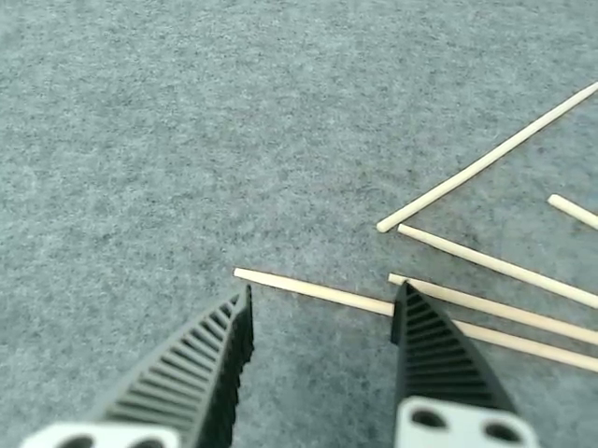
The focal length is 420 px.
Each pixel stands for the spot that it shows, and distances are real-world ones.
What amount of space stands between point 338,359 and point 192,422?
116 millimetres

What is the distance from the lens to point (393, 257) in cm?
21.0

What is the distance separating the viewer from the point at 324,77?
0.857ft

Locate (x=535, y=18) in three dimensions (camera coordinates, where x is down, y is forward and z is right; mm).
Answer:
(-141, 290, 164)

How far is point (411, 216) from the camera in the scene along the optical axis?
221 mm

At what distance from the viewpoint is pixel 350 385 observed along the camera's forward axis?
0.181 meters

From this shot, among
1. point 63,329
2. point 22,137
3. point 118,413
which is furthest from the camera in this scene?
point 22,137

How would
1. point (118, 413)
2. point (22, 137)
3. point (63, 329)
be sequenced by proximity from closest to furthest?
point (118, 413) → point (63, 329) → point (22, 137)

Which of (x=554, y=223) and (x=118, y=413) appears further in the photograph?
(x=554, y=223)

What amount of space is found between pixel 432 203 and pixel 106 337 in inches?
6.80

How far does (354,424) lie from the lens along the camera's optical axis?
6.82 inches

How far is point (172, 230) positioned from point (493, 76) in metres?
0.214

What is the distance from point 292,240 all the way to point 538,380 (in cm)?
12.7

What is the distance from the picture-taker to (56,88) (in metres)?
0.250

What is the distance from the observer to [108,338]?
18.9 centimetres

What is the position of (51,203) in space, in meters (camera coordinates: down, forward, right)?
(-0.011, 0.220, -0.127)

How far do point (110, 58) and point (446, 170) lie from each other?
0.694ft

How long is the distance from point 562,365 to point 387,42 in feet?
0.689

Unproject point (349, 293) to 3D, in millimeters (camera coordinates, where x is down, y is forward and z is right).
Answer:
(33, 198, 25)

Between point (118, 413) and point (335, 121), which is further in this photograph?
point (335, 121)

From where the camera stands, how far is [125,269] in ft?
0.671

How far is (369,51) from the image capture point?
273 millimetres
